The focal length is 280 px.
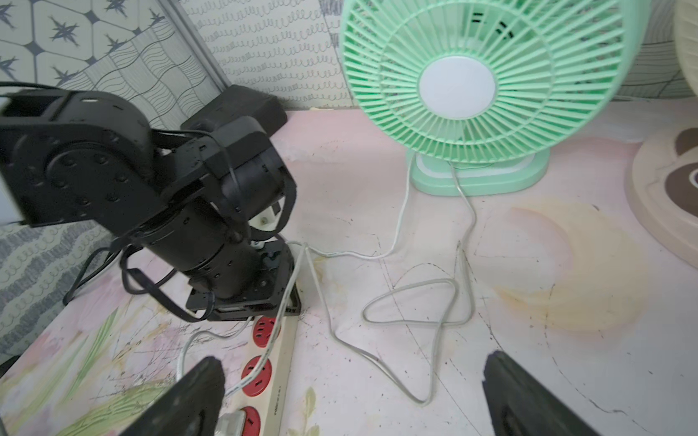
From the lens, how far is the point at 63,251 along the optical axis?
57.1 centimetres

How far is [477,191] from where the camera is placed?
0.38 meters

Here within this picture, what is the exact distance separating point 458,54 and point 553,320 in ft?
0.81

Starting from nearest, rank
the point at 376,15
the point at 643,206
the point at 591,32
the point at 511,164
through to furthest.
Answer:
1. the point at 591,32
2. the point at 376,15
3. the point at 643,206
4. the point at 511,164

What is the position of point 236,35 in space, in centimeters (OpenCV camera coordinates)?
(-26.2, -39.8, 64.4)

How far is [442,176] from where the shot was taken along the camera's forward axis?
15.61 inches

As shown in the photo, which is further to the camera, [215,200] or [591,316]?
[591,316]

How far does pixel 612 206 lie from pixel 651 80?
0.21 m

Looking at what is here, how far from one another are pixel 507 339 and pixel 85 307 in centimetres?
69.8

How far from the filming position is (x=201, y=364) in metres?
0.09

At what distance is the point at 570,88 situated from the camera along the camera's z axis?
0.20 m

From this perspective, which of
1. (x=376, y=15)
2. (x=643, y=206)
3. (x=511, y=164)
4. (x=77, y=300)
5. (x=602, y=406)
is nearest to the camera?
(x=376, y=15)

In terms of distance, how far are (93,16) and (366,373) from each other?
781 mm

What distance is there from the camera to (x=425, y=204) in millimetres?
404

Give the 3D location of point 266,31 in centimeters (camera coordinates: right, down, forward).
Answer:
(-18.0, -37.8, 60.1)

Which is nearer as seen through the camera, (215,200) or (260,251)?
(215,200)

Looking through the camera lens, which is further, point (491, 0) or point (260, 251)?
point (260, 251)

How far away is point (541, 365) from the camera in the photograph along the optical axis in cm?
25.8

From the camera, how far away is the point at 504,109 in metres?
0.23

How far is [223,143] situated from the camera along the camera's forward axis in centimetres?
21.2

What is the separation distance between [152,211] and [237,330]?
0.814 ft

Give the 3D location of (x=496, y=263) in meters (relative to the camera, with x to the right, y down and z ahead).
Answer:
(0.170, 0.048, 0.323)

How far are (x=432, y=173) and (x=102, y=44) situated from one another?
698 millimetres
